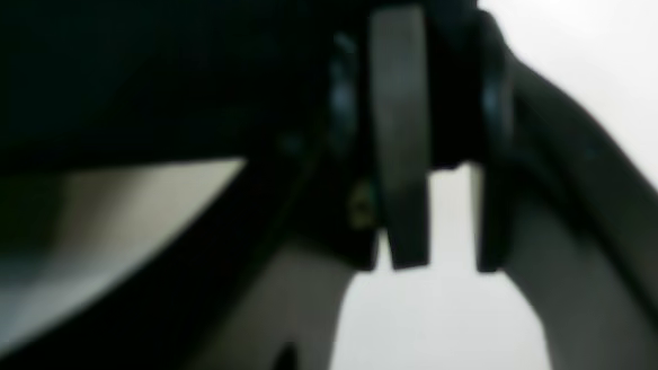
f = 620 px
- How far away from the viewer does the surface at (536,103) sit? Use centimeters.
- 8.7 cm.
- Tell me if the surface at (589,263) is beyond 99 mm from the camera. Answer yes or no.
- No.
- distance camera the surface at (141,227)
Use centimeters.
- 19.3 cm.
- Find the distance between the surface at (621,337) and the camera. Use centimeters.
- 6.2 cm.
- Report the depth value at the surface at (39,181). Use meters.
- 0.184 m.
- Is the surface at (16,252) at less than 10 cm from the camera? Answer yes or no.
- No.
